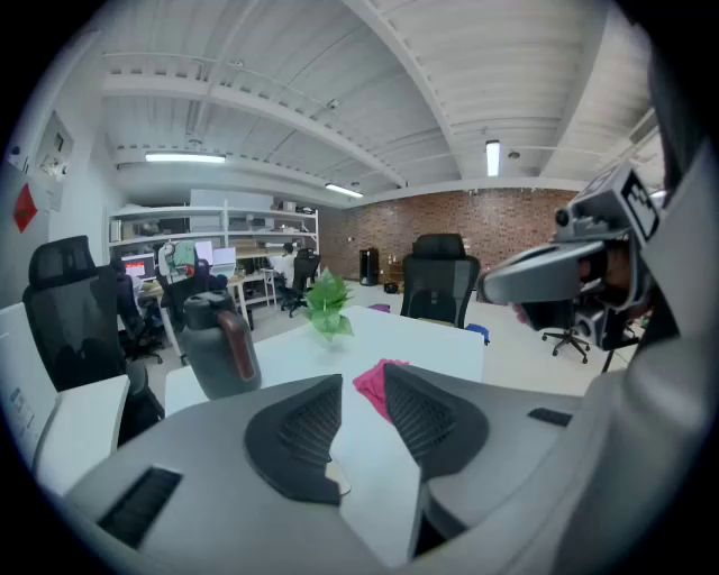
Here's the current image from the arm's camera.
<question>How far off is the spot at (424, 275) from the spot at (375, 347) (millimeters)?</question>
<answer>794 millimeters</answer>
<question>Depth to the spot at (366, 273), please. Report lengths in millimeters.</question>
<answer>4698 millimeters</answer>
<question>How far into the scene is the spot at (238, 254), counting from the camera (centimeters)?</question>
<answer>241.6 centimeters</answer>
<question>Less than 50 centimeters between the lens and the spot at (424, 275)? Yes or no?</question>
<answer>No</answer>
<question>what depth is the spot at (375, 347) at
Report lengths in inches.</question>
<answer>19.4 inches</answer>
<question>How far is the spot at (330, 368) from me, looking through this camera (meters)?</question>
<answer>0.396 meters</answer>
